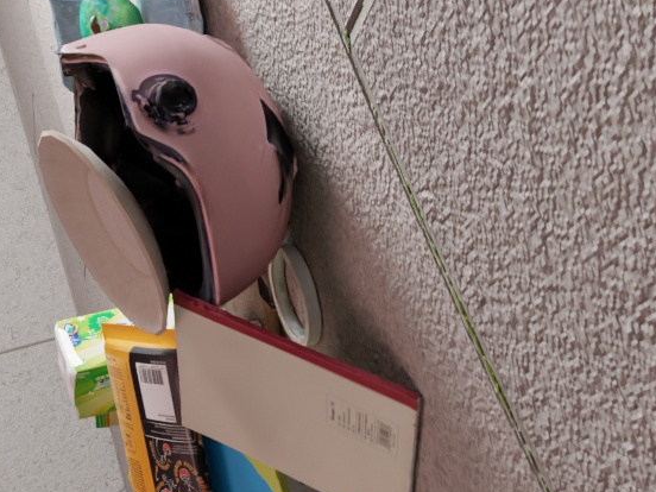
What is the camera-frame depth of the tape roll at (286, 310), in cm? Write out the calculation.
Edge pixels: (280, 247), (314, 347)
Actual size across the view ≈ 9.1 cm
Size in the image = √((314 - 280)² + (347 - 247)²) = 106 px
Focal length ≈ 1090 px
Depth = focal length × actual size / size in the image = 1090 × 9.1 / 106 = 93.6 cm
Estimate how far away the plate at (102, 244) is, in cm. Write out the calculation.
Edge pixels: (47, 130), (162, 332)
Actual size across the view ≈ 18.9 cm
Size in the image = √((162 - 47)² + (332 - 130)²) = 232 px
Depth = focal length × actual size / size in the image = 1090 × 18.9 / 232 = 88.8 cm
